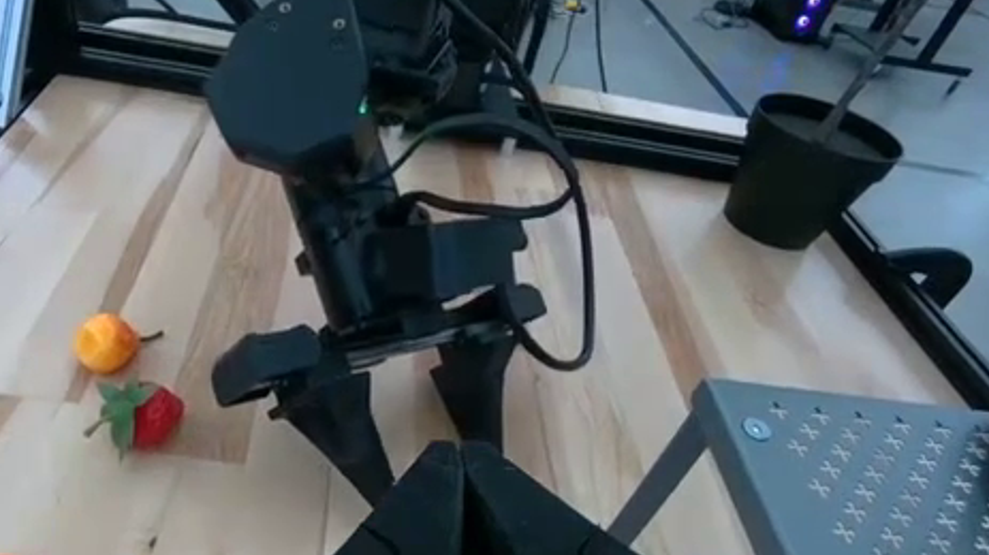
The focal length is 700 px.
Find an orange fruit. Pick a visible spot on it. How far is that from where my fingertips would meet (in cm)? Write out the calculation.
Where the fingertips would meet: pixel (460, 470), depth ≈ 10.9 cm
Orange fruit: pixel (110, 340), depth ≈ 36.4 cm
Ahead = object depth - fingertip depth = 36.4 - 10.9 = 25.5 cm
Right of the fingertips ≈ -16.0 cm
Down from the fingertips ≈ -2.5 cm
Straight-line distance = sqrt(ahead^2 + right^2 + down^2) = sqrt(25.5^2 + (-16.0)^2 + (-2.5)^2) = 30.2 cm
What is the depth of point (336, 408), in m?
0.30
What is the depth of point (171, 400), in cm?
34.3
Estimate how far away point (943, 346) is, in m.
0.52
